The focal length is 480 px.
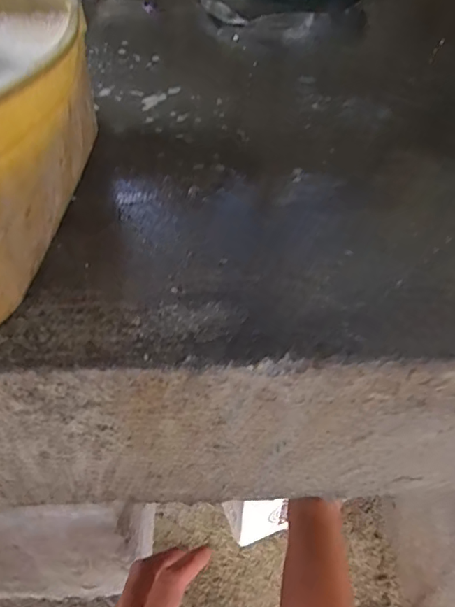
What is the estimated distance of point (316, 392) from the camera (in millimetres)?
166

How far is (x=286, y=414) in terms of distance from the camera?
17.5cm

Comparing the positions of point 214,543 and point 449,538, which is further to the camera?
point 214,543

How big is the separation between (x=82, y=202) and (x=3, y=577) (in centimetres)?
37.7

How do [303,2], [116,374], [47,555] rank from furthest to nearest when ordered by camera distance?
1. [303,2]
2. [47,555]
3. [116,374]

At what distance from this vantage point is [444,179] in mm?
237

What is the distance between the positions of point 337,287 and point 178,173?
11.0 cm

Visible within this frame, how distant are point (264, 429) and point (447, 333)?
0.246 feet

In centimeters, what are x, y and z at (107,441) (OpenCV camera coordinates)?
(-4.5, 5.2, 18.7)

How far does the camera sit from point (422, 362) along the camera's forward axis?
0.155 metres

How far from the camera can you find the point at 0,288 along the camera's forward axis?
0.159 metres

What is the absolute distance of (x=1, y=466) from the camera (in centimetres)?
19.9

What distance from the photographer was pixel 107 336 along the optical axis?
163 millimetres

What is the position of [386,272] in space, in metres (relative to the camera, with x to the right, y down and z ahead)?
(0.062, -0.012, 0.183)

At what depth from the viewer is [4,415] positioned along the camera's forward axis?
0.569 feet

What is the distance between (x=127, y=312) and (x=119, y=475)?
0.078 meters

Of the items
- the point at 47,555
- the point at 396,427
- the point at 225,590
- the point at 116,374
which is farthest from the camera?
the point at 225,590

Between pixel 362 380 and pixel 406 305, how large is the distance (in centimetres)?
3.2

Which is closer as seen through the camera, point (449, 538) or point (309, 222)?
point (309, 222)

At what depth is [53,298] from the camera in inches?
6.92

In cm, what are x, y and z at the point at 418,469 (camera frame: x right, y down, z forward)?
(8.3, 7.2, 20.4)

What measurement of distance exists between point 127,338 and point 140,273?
33 millimetres
